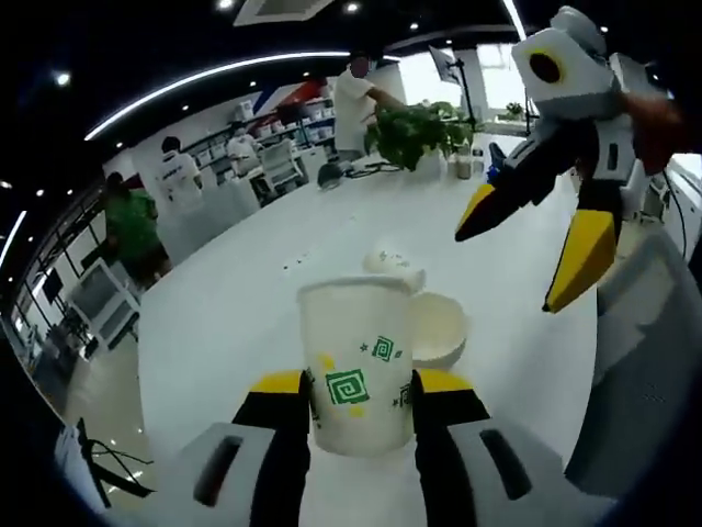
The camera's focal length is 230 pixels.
Question: Hey, which is nearer the camera, the upright paper cup seen at (358,362) or the spot at (281,249)?
Answer: The upright paper cup seen at (358,362) and the spot at (281,249) differ in depth, and the closer of them is the upright paper cup seen at (358,362).

Question: Depth-wise, the spot at (280,131) or the spot at (528,228): which comes first?
Answer: Comparing the spot at (280,131) with the spot at (528,228), the nearer to the camera is the spot at (528,228).

Question: Say which is more distant from the camera: the spot at (192,251) or the spot at (306,176).
Answer: Of the spot at (192,251) and the spot at (306,176), the more remote from the camera is the spot at (306,176).

Question: From the viewpoint of this shot, is the spot at (485,172) under 2000 mm away? (Y/N)
Answer: Y

Question: What is the distance between the camera and the spot at (247,163)?
Answer: In camera coordinates, the spot at (247,163) has a depth of 3276 mm.

